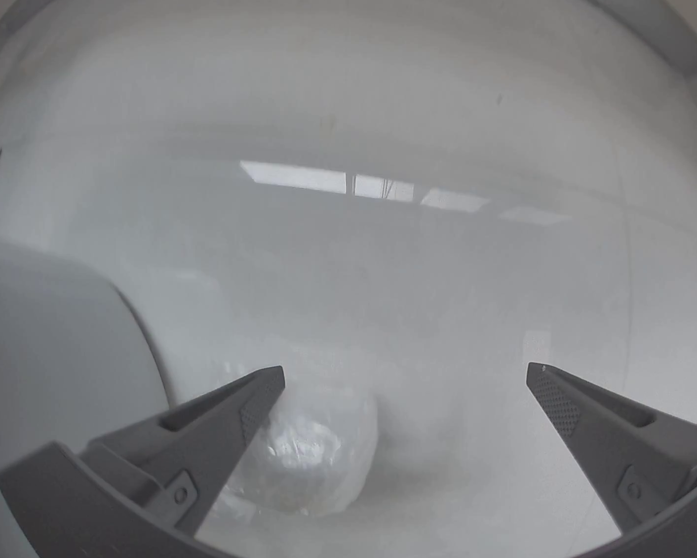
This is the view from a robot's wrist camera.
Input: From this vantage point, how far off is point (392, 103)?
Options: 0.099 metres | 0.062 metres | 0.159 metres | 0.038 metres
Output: 0.159 metres
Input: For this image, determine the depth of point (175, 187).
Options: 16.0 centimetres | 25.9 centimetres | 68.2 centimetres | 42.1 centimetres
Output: 16.0 centimetres
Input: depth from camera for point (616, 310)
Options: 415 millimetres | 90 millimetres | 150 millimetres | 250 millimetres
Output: 150 millimetres
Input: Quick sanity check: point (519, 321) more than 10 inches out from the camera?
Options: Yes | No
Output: No
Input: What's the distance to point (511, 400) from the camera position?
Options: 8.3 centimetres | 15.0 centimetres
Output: 15.0 centimetres
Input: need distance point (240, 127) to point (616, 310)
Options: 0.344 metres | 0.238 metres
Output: 0.344 metres
